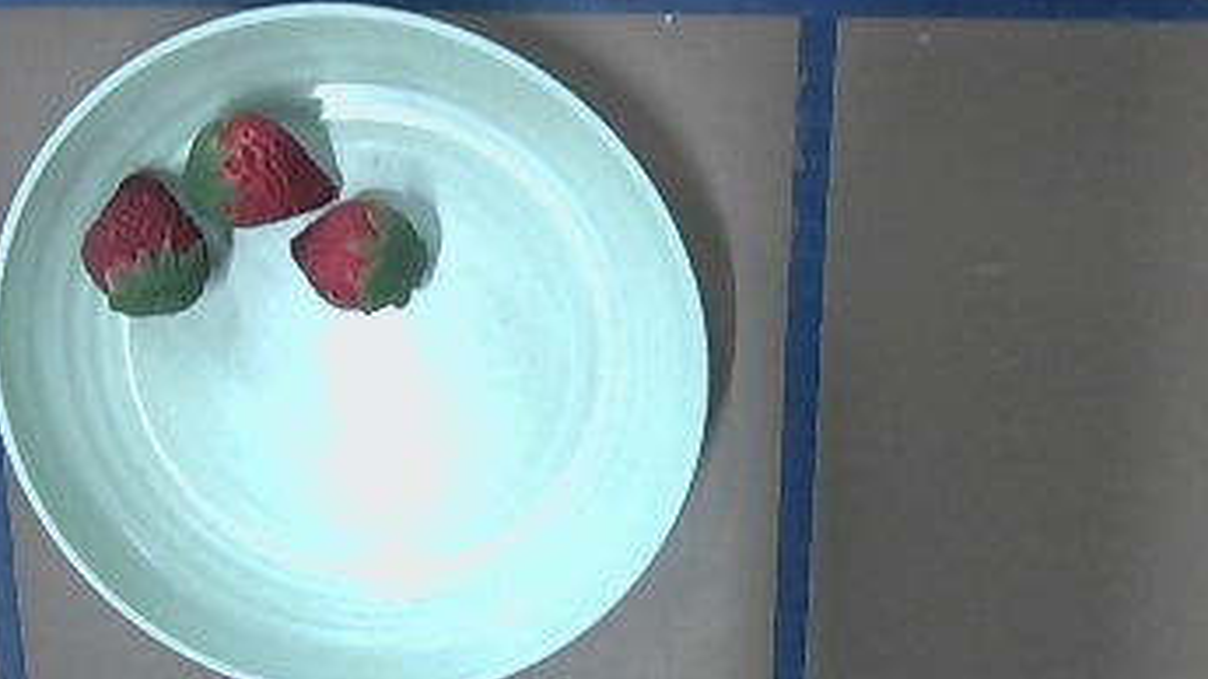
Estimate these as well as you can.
- If a gripper carried one of them right in front of its camera, which would leave more of the scene visible, the strawberry at pixel (141, 246) or the pale mint plate at pixel (390, 505)?
= the strawberry
- If a sorter got both items wrong, which would it have put in the 'large' bin: the strawberry at pixel (141, 246) or the pale mint plate at pixel (390, 505)?
= the strawberry
